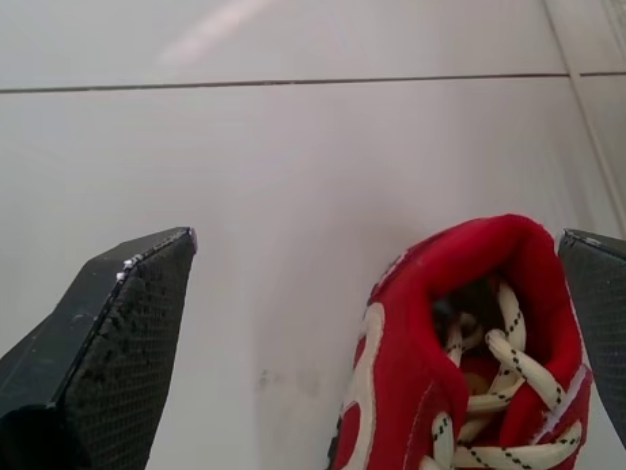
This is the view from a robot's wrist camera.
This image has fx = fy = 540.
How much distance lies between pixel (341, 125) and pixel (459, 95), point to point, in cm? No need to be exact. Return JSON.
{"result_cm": 6}
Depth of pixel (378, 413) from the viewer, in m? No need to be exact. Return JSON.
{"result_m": 0.14}
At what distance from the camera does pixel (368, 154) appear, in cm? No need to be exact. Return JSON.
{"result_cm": 22}
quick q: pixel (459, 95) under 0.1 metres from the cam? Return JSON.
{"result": false}
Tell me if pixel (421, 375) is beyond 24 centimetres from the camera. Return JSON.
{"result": false}
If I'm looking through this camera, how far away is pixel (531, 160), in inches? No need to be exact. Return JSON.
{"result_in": 9}
